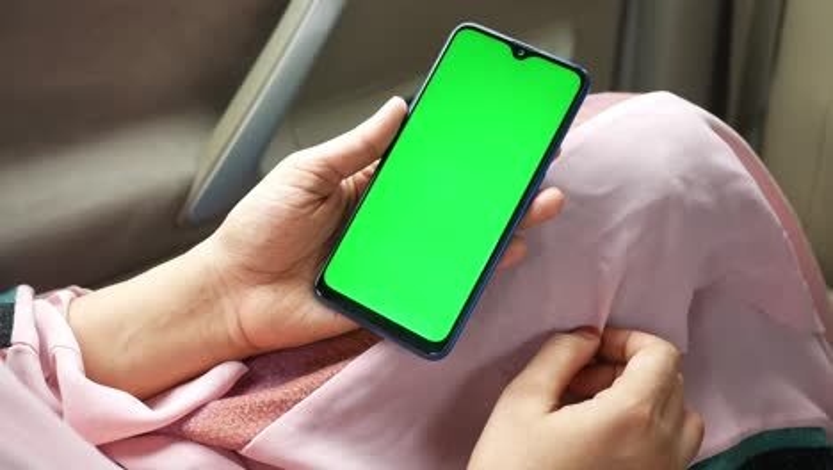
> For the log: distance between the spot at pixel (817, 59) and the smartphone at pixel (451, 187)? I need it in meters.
0.278
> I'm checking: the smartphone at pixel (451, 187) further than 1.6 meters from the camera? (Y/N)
N.
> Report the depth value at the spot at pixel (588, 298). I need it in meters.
0.706
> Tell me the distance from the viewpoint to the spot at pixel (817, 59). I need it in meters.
0.862
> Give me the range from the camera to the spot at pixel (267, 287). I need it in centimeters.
72.5
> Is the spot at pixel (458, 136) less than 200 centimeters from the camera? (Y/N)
Y.
